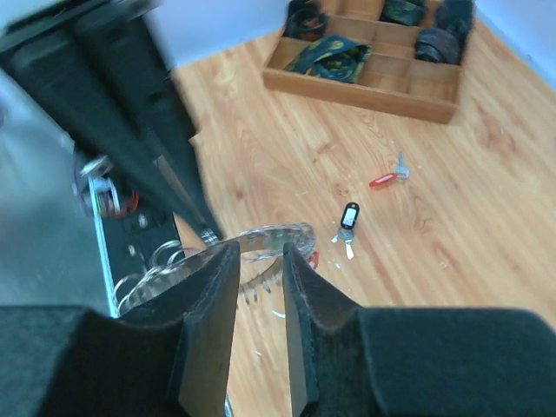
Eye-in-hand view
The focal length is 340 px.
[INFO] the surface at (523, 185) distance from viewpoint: 53.1cm.
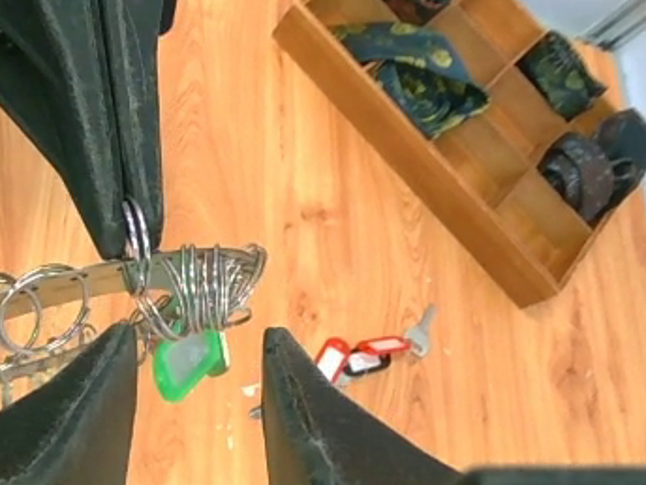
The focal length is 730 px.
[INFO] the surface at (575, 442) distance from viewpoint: 67.4cm.
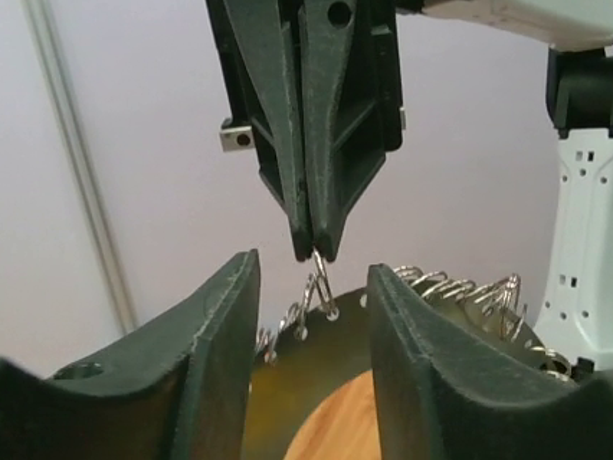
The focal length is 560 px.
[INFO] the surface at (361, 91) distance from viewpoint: 21.1cm.
